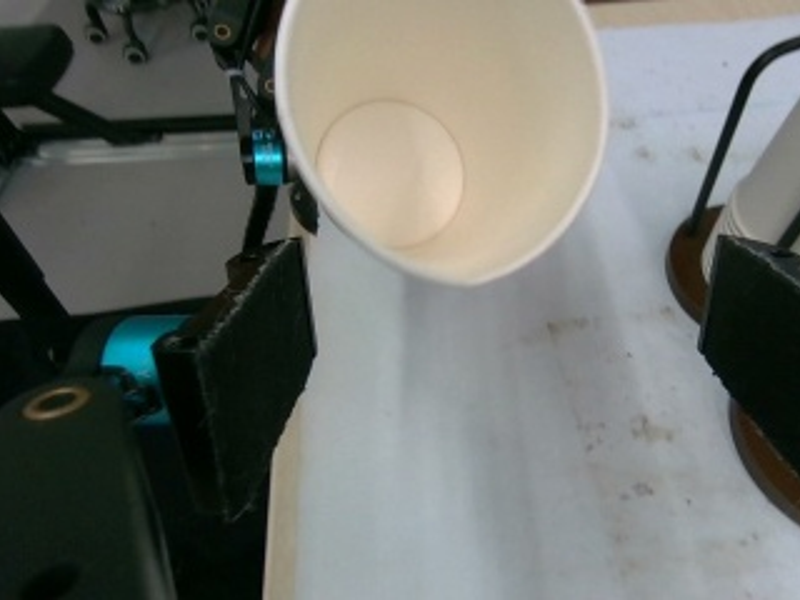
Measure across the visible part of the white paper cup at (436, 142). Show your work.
Actual size: about 6.5 cm
Edges: (288, 142), (603, 142)
Apparent size = 603 - 288 = 315 px
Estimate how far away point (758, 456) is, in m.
0.253
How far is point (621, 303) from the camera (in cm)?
31.9
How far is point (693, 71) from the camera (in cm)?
46.4
